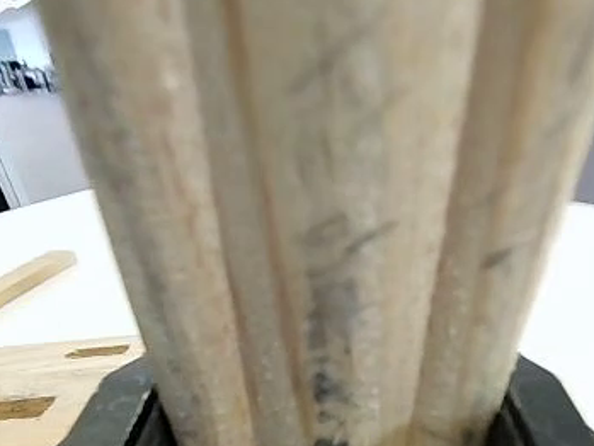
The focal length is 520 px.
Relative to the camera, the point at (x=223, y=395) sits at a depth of 62mm.
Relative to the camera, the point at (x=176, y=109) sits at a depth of 74mm.
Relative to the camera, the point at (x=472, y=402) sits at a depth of 60mm.
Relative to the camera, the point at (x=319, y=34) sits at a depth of 71mm.
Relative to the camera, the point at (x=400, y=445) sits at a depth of 63mm.
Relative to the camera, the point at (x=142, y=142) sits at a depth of 73mm.
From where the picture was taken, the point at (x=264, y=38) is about 68mm away.
